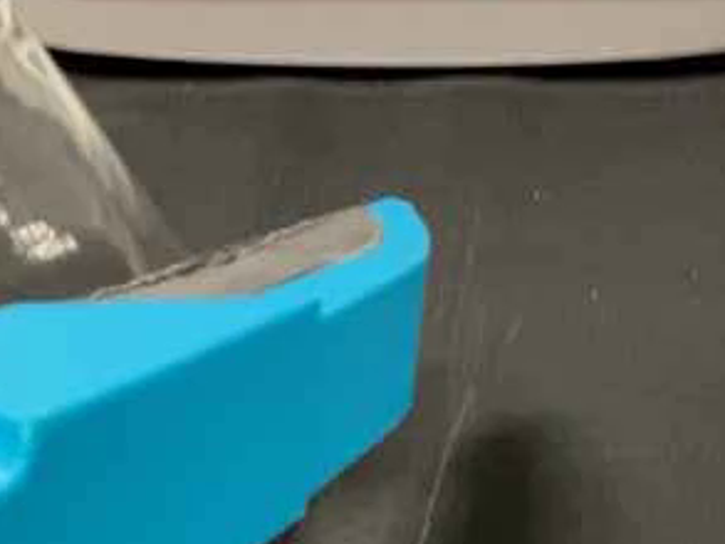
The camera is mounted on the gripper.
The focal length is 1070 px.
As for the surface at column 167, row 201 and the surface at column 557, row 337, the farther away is the surface at column 167, row 201.
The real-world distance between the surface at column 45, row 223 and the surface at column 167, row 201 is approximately 15 centimeters.
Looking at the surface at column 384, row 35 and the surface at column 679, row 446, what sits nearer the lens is the surface at column 679, row 446.
